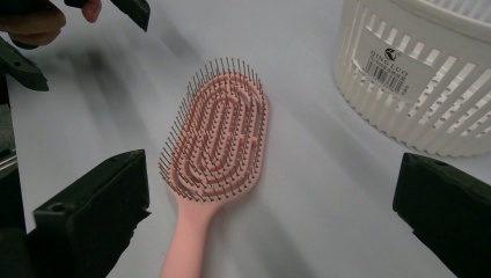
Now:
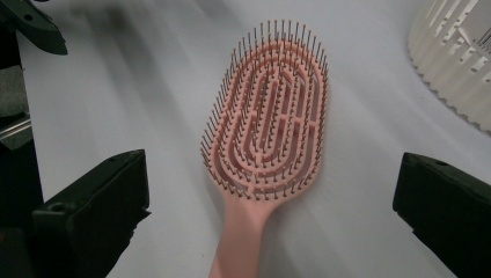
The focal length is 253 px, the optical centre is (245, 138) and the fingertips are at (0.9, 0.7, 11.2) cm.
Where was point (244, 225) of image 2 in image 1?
[193, 222]
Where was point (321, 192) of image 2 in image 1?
[261, 194]
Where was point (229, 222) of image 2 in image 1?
[181, 221]
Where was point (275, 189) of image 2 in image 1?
[219, 192]
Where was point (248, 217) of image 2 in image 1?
[196, 215]
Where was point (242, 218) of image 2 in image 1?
[191, 216]
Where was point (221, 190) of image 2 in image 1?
[176, 196]
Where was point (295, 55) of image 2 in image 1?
[241, 84]
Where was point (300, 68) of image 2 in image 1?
[244, 95]
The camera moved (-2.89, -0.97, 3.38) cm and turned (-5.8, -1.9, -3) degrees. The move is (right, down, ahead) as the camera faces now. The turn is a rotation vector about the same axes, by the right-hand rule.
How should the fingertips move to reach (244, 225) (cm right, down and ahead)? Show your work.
Match in image 1: (193, 222)
Lens distortion: small
With the camera's turn undone = (193, 222) rotated by (5.8, 1.9, 3) degrees = (199, 191)
Parallax in x = 199 - 244 = -45 px
Pixels from centre = 199 - 245 = -46 px
Depth = (focal length × move right - pixels from centre × move ahead) / parallax = (253 × (-2.89) - (-46) × 3.38) / (-45) = (-731.17 - (-155.48)) / (-45) = -575.69 / (-45) = 12.8 cm
Right of the camera = (x - centre x) × depth / focal length = (244 - 245) × 12.8 / 253 = -0.1 cm
Down from the camera = (y - centre y) × depth / focal length = (225 - 138) × 12.8 / 253 = 4.4 cm
From the fingertips = (right, down, depth) - fingertips = (-0.1, 4.4, 12.8) - (0.9, 0.7, 11.2) = (-1.0, 3.7, 1.6) cm
If I closed now, would that point be between the fingertips? no
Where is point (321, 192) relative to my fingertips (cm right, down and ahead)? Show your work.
Match in image 1: (261, 194)
Lens distortion: small
With the camera's turn undone = (261, 194) rotated by (5.8, 1.9, 3) degrees = (267, 169)
Parallax in x = 267 - 321 = -54 px
Pixels from centre = 267 - 245 = 22 px
Depth = (focal length × move right - pixels from centre × move ahead) / parallax = (253 × (-2.89) - 22 × 3.38) / (-54) = (-731.17 - 74.36) / (-54) = -805.53 / (-54) = 14.9 cm
Right of the camera = (x - centre x) × depth / focal length = (321 - 245) × 14.9 / 253 = 4.5 cm
Down from the camera = (y - centre y) × depth / focal length = (192 - 138) × 14.9 / 253 = 3.2 cm
From the fingertips = (right, down, depth) - fingertips = (4.5, 3.2, 14.9) - (0.9, 0.7, 11.2) = (3.6, 2.5, 3.7) cm
If I closed now, would that point be between the fingertips? no
